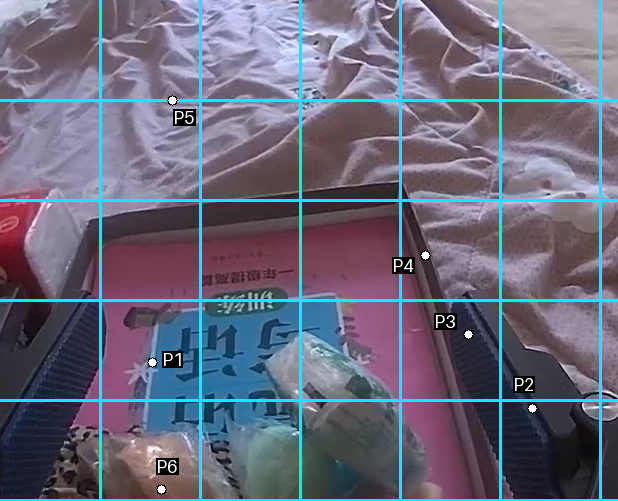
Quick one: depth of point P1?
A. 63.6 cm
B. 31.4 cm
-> B
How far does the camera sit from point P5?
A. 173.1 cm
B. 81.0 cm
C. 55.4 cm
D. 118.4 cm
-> C
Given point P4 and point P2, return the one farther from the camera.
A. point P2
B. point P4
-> B
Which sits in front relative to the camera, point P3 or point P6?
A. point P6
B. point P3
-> B
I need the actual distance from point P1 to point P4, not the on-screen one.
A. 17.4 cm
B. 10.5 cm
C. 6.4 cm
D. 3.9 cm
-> A
